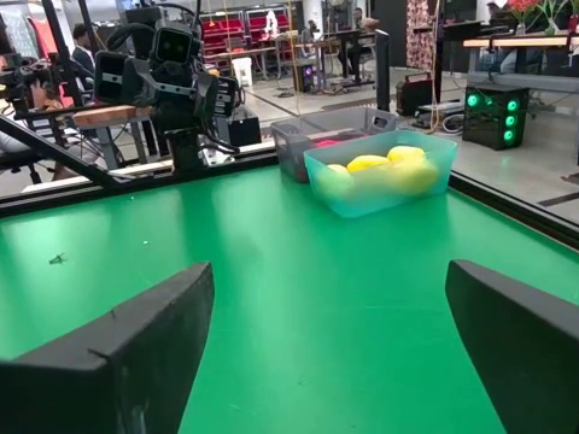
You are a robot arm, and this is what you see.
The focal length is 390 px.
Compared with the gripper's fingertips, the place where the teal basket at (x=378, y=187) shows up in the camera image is higher.
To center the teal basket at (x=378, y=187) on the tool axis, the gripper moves 0.114 m right and 0.097 m down.
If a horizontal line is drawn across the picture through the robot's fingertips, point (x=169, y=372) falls below it.
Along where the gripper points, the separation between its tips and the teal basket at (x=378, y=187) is 0.419 m.
